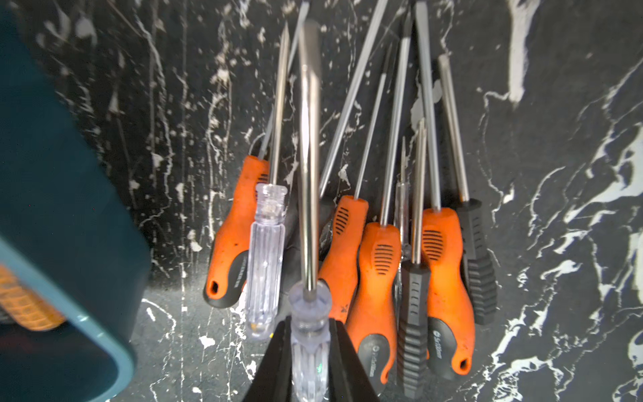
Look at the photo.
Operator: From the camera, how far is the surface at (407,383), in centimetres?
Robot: It's roughly 13.0 cm from the lens.
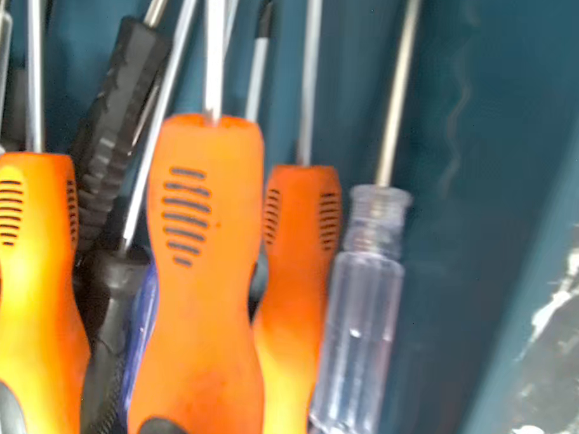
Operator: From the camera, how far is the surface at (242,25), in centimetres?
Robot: It's roughly 13.1 cm from the lens.
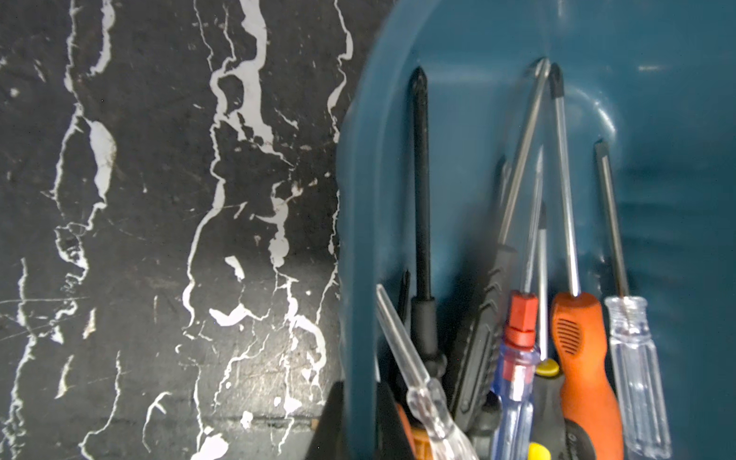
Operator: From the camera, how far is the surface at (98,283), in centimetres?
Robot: It's roughly 12.6 cm from the lens.
